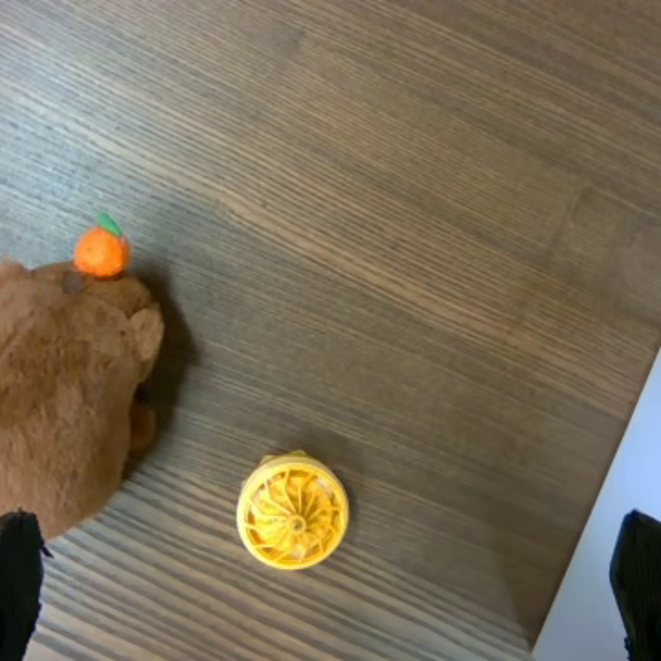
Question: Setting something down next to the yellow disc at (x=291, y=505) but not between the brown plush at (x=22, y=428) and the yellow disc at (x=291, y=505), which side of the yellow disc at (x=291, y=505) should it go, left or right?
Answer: right

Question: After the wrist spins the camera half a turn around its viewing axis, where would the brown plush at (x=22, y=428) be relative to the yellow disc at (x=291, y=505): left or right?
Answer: right

